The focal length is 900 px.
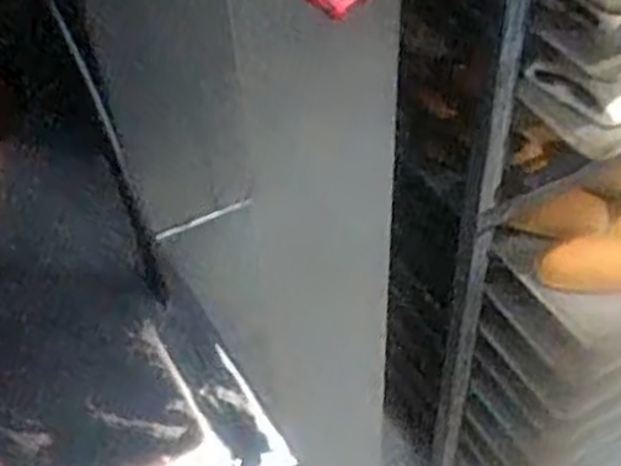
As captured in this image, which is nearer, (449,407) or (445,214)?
(445,214)

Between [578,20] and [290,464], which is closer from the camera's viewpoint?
[290,464]

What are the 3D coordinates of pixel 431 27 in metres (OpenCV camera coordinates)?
(0.103, -0.174, 0.772)

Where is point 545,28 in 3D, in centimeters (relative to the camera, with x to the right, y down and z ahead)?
(19.1, -16.6, 73.3)

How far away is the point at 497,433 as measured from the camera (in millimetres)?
1136

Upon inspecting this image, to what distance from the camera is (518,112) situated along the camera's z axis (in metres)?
0.858

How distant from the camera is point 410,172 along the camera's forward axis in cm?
91.6

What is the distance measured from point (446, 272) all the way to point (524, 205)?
11.3 cm

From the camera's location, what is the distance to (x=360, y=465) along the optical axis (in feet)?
4.210

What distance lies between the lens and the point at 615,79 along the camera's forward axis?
753mm

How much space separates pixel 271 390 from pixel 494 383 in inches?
13.42

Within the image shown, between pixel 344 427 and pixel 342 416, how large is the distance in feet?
0.066

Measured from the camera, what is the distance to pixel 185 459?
1.334 feet

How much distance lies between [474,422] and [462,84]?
0.507 m

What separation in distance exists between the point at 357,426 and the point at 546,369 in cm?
35.1

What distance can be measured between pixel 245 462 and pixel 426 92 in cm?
50.7

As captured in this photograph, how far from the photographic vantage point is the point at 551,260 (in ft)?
2.990

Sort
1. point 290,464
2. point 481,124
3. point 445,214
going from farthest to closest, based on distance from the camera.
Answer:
point 445,214 > point 481,124 > point 290,464

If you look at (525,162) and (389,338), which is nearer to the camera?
(525,162)

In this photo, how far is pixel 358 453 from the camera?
1279 mm

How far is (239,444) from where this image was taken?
0.413m

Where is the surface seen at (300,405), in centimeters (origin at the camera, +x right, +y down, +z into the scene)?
(-1.4, 24.1, 125.9)

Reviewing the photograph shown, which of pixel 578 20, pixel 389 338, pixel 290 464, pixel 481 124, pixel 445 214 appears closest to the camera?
pixel 290 464
